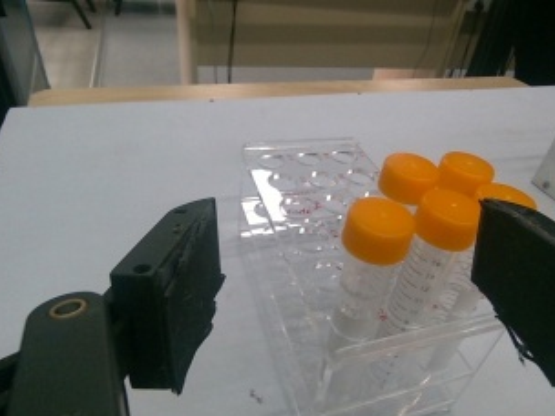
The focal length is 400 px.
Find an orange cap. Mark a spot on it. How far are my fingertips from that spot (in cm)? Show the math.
Where the fingertips would meet: at (341, 226), depth ≈ 11.2 cm
Orange cap: at (378, 232), depth ≈ 11.4 cm
Forward = object depth - fingertip depth = 11.4 - 11.2 = 0.2 cm
Right of the fingertips ≈ 1.1 cm
Down from the fingertips ≈ 0.2 cm
Distance = √(forward² + right² + down²) = √(0.2² + 1.1² + 0.2²) = 1.1 cm
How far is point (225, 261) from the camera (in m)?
0.268
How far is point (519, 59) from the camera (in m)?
1.484
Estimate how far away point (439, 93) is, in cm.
57.4
